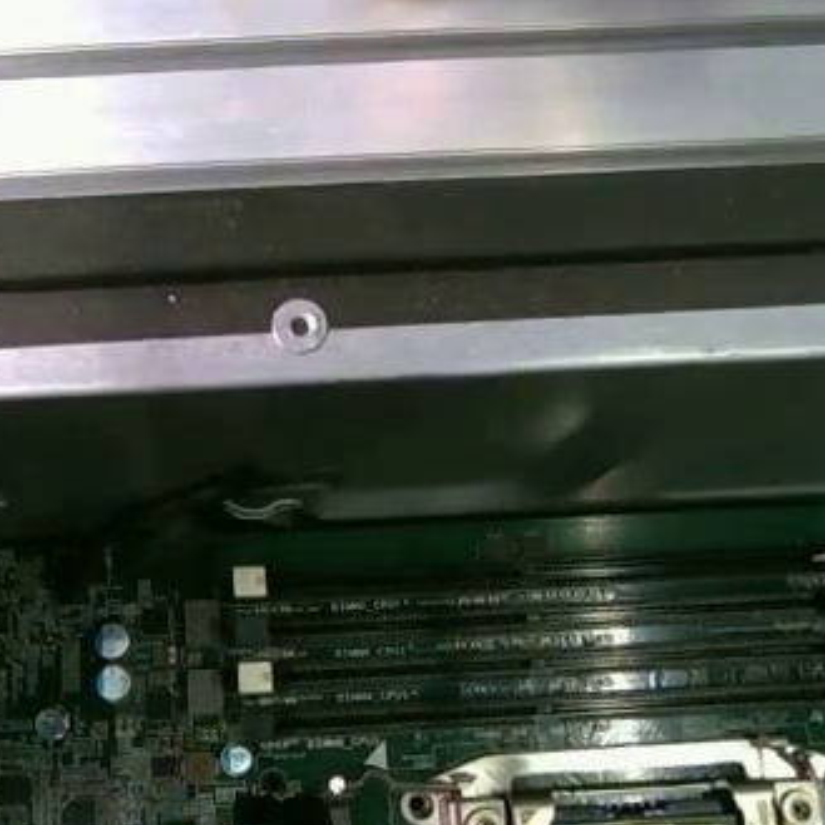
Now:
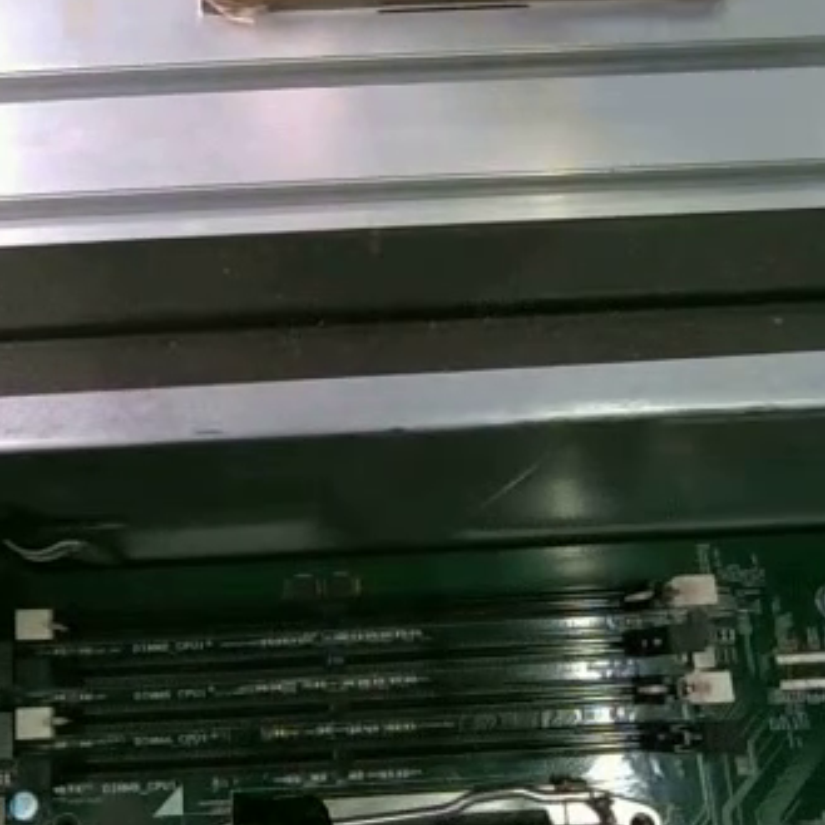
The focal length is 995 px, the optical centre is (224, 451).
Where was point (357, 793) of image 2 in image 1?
[558, 747]
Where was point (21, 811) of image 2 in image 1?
[234, 765]
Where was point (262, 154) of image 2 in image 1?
[423, 123]
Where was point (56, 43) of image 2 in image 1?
[216, 13]
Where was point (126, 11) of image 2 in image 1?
out of view
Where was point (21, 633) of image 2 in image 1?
[238, 589]
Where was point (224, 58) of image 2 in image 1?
[383, 29]
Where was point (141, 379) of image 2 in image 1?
[649, 304]
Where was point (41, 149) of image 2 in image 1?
[204, 117]
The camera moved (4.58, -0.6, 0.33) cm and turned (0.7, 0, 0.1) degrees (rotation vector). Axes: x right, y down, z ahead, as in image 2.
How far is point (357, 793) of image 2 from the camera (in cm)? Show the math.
Match in image 1: (558, 747)
Lens distortion: small
Without the rotation = (558, 747) rotated by (-0.7, 0, -0.1) degrees = (560, 760)
Shift in x = 560 − 357 = 203 px
Pixels from centre = 560 − 224 = 336 px
Depth = (focal length × move right − pixels from centre × move ahead) / shift = (995 × 4.58 − 336 × 0.33) / 203 = (4557.1 − 110.88) / 203 = 4446.22 / 203 = 21.9 cm
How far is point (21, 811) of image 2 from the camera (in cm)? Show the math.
Match in image 1: (234, 765)
Lens distortion: small
Without the rotation = (234, 765) rotated by (-0.7, 0, -0.1) degrees = (235, 778)
Shift in x = 235 − 21 = 214 px
Pixels from centre = 235 − 224 = 11 px
Depth = (focal length × move right − pixels from centre × move ahead) / shift = (995 × 4.58 − 11 × 0.33) / 214 = (4557.1 − 3.63) / 214 = 4553.47 / 214 = 21.3 cm
